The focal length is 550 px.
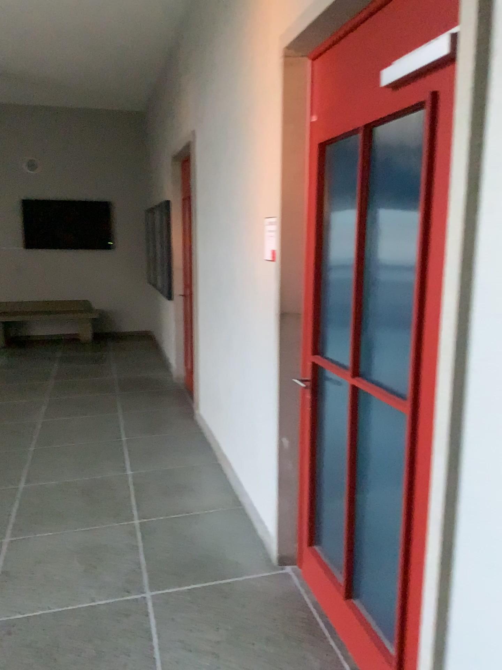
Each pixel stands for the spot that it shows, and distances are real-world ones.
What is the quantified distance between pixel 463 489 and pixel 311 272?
1295 millimetres

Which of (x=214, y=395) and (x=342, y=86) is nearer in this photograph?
(x=342, y=86)

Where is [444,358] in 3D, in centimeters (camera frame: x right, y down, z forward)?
(50, 8, 141)

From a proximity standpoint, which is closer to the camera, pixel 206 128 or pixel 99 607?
pixel 99 607

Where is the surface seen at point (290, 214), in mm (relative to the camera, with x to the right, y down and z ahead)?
(187, -523, 2570)

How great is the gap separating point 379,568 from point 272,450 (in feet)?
2.72

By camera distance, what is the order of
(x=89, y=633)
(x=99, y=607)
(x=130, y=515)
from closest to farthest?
1. (x=89, y=633)
2. (x=99, y=607)
3. (x=130, y=515)

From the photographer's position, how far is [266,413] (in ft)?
9.79

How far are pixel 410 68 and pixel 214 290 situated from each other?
9.23 feet

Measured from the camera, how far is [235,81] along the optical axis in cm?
338

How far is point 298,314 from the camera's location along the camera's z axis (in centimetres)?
252

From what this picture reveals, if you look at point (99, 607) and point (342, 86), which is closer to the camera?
point (342, 86)

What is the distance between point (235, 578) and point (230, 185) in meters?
2.35

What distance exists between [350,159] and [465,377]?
1.40 m

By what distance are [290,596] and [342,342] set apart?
1.17 meters

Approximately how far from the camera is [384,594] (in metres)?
2.39

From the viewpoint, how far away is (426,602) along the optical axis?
1.48 metres

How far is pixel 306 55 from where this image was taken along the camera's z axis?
2.31m

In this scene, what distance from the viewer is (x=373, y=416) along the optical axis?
6.42 ft

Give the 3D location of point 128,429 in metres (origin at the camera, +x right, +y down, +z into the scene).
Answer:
(-1.01, 0.85, 4.62)

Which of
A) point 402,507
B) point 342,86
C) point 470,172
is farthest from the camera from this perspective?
point 342,86

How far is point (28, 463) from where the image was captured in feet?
13.0

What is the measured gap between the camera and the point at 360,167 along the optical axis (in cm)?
196
